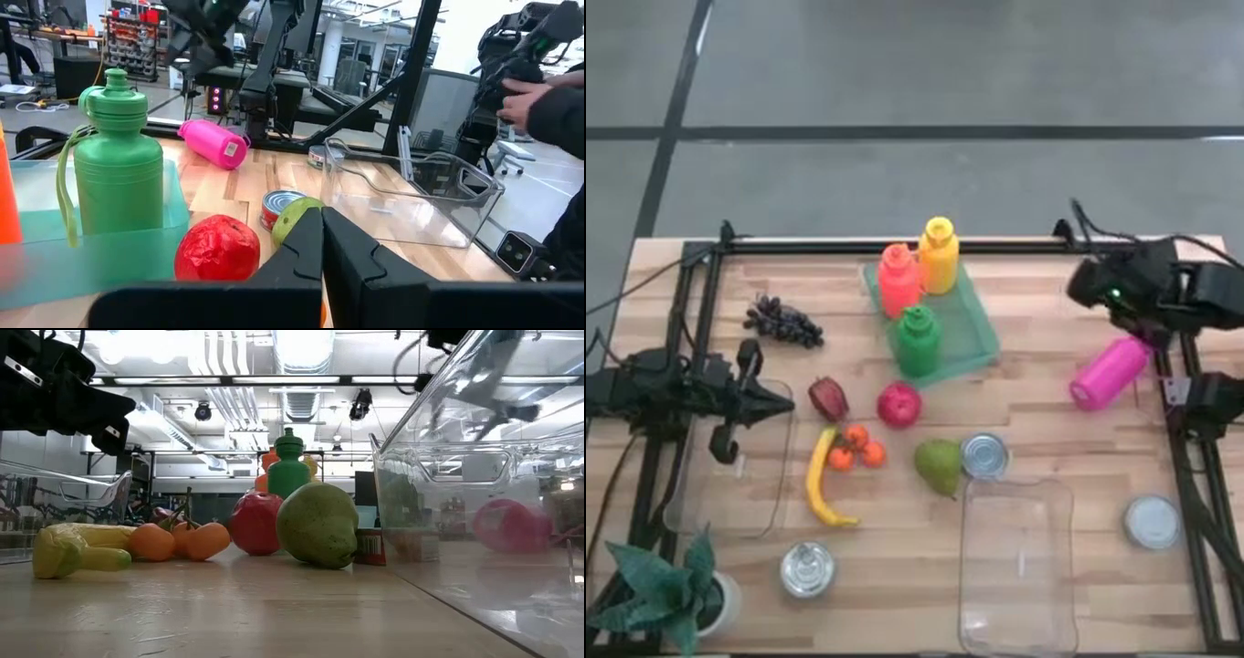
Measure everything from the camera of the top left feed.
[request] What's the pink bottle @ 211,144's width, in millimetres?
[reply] Just about 73mm.
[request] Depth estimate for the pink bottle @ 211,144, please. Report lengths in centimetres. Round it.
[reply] 58cm from the camera.
